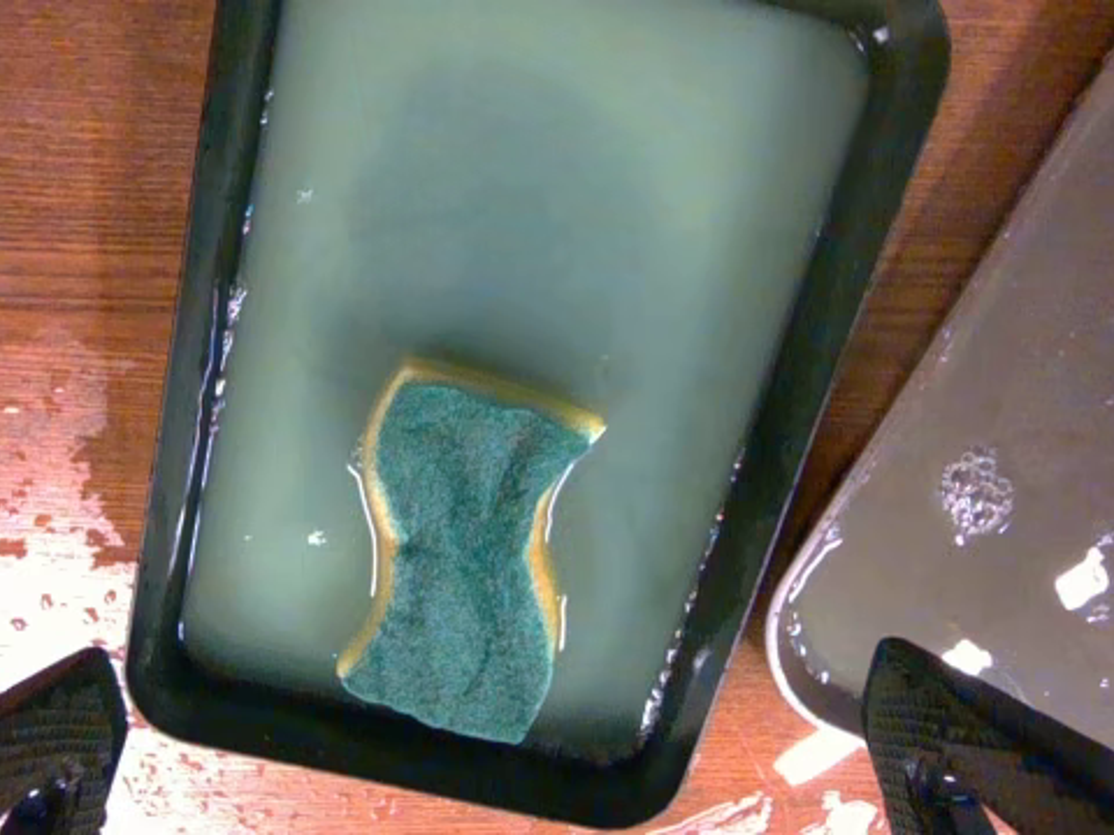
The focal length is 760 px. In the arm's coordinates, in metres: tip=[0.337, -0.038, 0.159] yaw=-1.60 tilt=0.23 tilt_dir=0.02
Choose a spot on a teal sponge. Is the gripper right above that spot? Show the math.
Teal sponge: pixel (474, 441)
Where the gripper would land: (501, 425)
Gap right in the picture ~ -0.009 m
Gap up in the picture ~ -0.005 m
Picture right, in the arm's axes = (cos(yaw), sin(yaw)) = (cos(-1.60), sin(-1.60)) = (-0.029, -1.000)
Picture up, in the arm's axes = (-sin(yaw), cos(yaw)) = (1.000, -0.029)
Move = gap right * picture right + gap up * picture up = -0.009 * (-0.029, -1.000) + (-0.005) * (1.000, -0.029) = (-0.005, 0.009) m
Target = tip + move = (0.337, -0.038) + (-0.005, 0.009) = (0.332, -0.029) m
Length of the move = sqrt((-0.005)**2 + 0.009**2) = 0.010 m
Lined up (within 0.02 m)? 0.010 < 0.02, so yes
